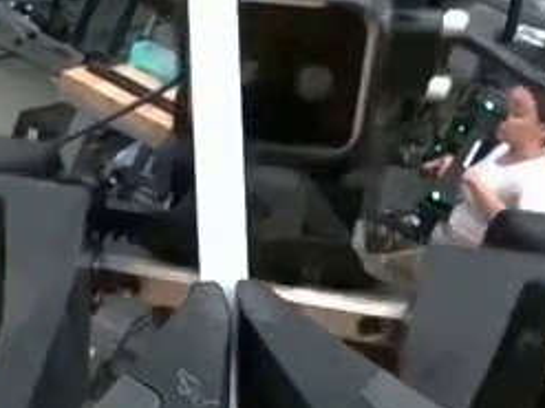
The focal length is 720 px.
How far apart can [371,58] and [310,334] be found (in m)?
0.097

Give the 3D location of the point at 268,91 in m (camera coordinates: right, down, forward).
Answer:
(-0.002, -0.027, 0.175)

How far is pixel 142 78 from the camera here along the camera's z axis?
6.890 feet

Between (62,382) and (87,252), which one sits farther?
(87,252)

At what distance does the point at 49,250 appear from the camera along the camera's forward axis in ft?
0.496

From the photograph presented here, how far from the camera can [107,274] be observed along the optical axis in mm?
176

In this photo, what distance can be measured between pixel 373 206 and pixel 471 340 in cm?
5.0

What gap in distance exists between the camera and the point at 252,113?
17.8 cm

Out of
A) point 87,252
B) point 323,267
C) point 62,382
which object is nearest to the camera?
point 62,382

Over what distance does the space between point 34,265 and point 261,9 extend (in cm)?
7.6

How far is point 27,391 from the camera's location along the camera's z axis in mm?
124

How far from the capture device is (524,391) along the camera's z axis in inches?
6.11

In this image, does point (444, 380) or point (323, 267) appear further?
point (323, 267)

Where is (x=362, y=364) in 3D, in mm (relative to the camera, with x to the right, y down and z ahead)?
(9, 17, 78)

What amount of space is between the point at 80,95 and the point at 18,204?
1809 mm

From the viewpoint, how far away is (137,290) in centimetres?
17.9

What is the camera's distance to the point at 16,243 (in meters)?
0.152

